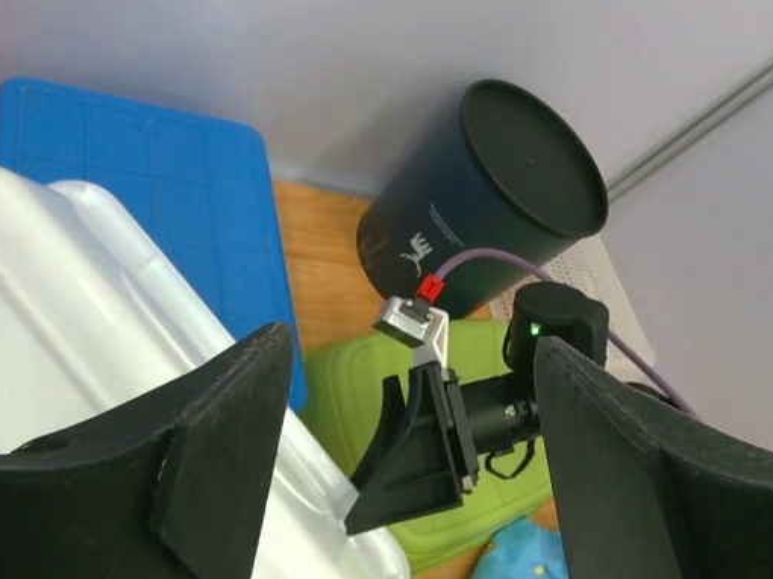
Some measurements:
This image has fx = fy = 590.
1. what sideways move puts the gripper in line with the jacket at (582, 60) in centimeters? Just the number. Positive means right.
No jacket visible
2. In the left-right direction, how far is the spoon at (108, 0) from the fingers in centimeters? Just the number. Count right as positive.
No spoon in view
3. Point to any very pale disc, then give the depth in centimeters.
No very pale disc in this image
4. Can you see the container? True or false?
True
